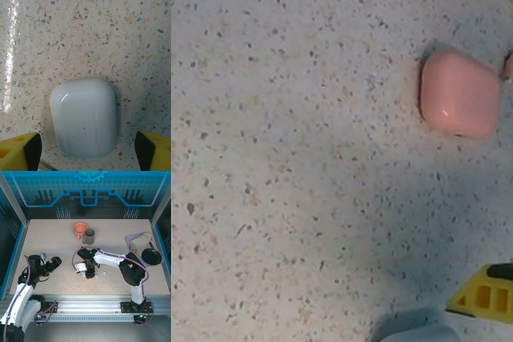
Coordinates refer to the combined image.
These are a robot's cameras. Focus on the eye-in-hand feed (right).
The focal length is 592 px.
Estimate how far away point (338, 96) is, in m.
0.283
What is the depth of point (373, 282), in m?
0.298
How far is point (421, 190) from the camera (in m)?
0.326
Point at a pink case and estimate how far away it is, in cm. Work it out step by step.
Location: (459, 94)
Endpoints: (454, 134), (464, 53)
Size in pixels = sqrt((464 - 454)^2 + (134 - 53)^2) = 82 px
Actual size: about 4.5 cm
Depth = focal length * actual size / size in pixels = 592 * 4.5 / 82 = 32.5 cm
